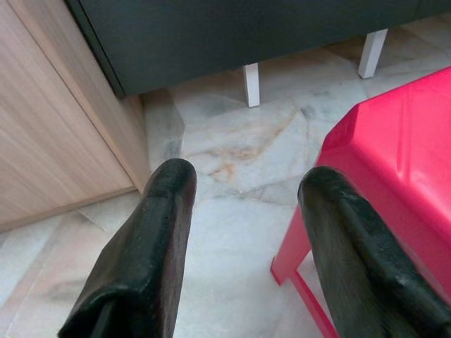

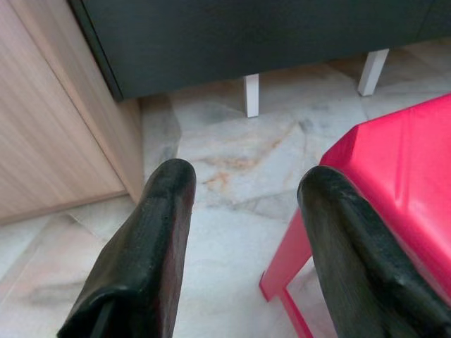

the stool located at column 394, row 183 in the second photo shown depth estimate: 206 mm
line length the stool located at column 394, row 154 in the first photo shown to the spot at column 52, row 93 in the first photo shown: 497 mm
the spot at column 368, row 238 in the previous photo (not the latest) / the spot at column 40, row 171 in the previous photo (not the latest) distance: 671 mm
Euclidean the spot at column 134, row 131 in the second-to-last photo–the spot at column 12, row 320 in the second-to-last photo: 507 mm
